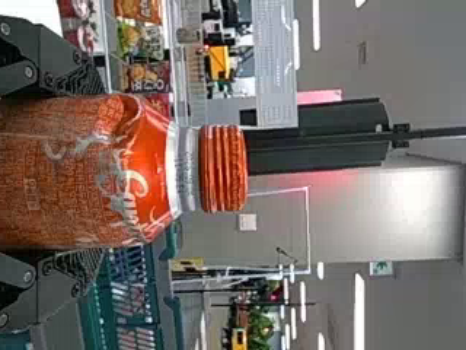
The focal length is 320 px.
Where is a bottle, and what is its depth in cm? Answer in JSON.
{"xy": [83, 171], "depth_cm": 12.1}
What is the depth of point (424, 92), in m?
2.758
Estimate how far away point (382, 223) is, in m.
2.307
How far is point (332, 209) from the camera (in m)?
2.327
